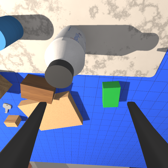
What's the distance from my viewpoint to the bottle at pixel <65, 57>? Reply in plain English.
=> I'd say 126 mm.
Guess how far the box at pixel <55, 112> is from the lens. Reply in plain English.
=> Its depth is about 327 mm.
What depth does the camera see the cylinder at pixel <9, 31> at? Reply in plain English.
=> The camera is 175 mm from the cylinder at pixel <9, 31>.
Estimate the real-world distance between the box at pixel <55, 112> and the block at pixel <111, 94>. Reply in plain English.
=> They're about 167 mm apart.
Checking: how far is the spot at <29, 36> from my camera right now? Reply in plain English.
=> The spot at <29, 36> sits about 219 mm away.
At what distance from the camera does the spot at <64, 129> appear? Reply in plain English.
=> It's roughly 429 mm from the lens.
Let me check the distance from the key at pixel <7, 107> to the bottle at pixel <65, 57>. Reply in plain English.
=> Roughly 332 mm in a straight line.
